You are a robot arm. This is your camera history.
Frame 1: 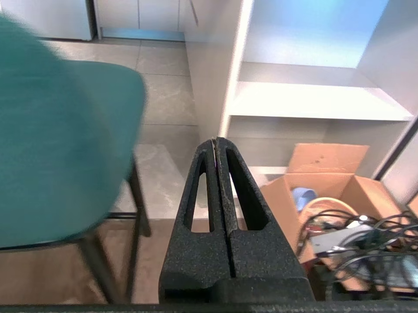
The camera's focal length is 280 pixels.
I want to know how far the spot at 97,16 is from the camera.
2.195 m.

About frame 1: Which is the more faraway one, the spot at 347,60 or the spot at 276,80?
The spot at 347,60.

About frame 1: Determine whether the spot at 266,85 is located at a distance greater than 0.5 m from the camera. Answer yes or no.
Yes.

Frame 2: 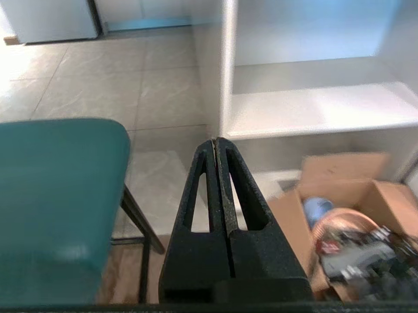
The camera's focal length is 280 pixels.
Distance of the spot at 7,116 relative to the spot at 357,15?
1.723 m.

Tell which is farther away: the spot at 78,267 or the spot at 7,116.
The spot at 7,116.

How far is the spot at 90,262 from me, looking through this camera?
0.353 m.

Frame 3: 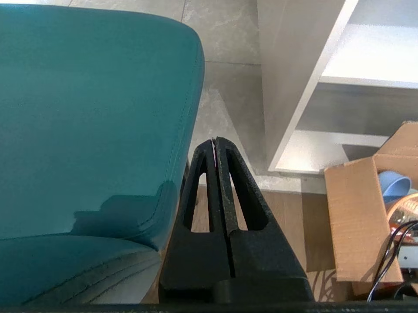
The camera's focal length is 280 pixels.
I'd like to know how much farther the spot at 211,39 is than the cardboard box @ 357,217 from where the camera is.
0.608 m.

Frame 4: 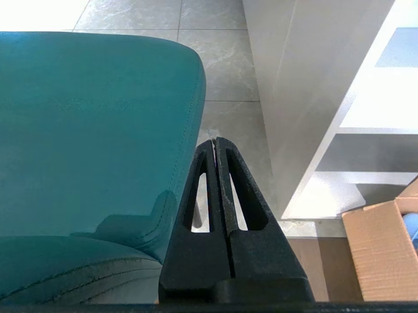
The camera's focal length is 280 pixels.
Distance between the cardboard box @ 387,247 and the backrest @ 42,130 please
0.738 m.

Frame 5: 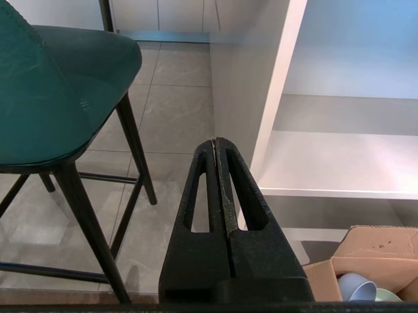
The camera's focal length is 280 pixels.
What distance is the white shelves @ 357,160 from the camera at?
0.578 m.

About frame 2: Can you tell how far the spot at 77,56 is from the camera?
1.994 m.

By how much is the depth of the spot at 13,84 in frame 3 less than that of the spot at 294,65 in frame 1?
0.780 m.

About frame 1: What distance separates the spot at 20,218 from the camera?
0.265 m.

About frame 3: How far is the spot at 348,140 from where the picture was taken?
0.898 m.

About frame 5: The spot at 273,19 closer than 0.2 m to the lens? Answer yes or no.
No.

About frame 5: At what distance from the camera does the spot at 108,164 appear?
1.169 m.

